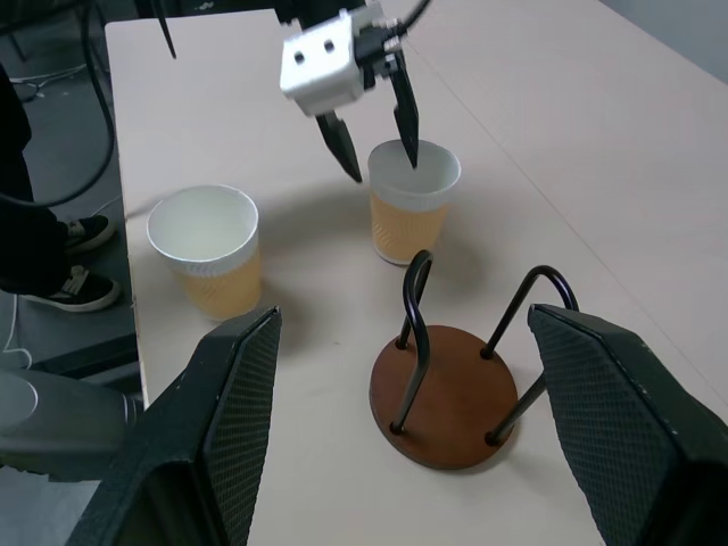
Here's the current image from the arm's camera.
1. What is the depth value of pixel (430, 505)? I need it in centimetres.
Estimated at 27.8 centimetres.
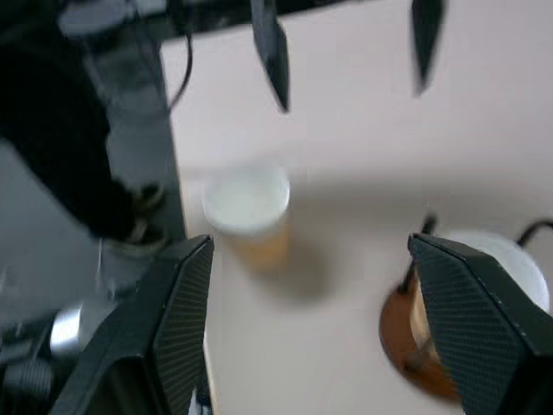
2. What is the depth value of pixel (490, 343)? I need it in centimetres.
Estimated at 6.6 centimetres.
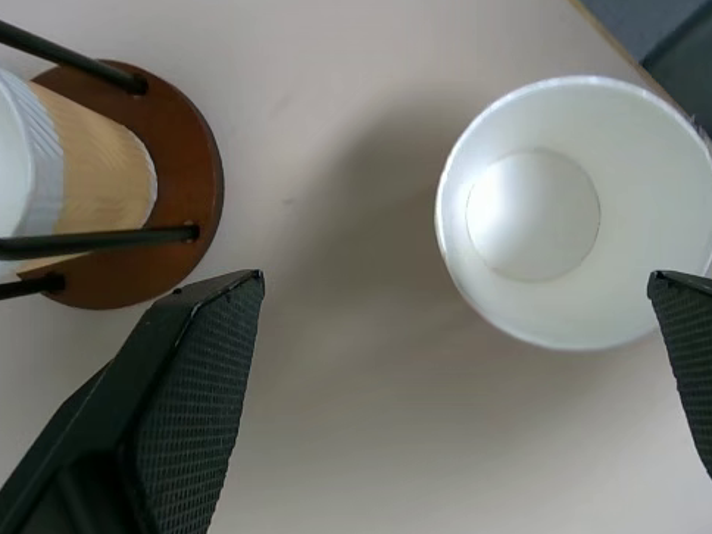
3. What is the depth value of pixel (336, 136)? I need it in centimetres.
Estimated at 24.4 centimetres.
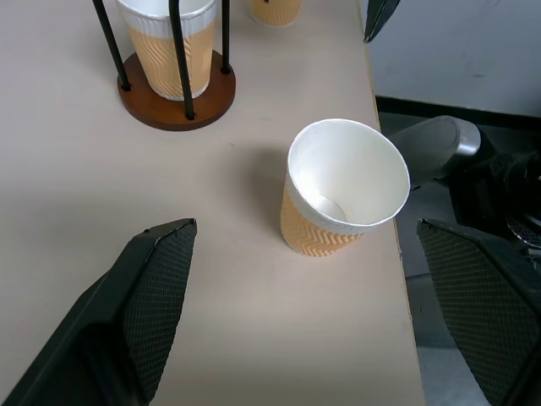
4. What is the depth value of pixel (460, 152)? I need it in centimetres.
Estimated at 42.7 centimetres.
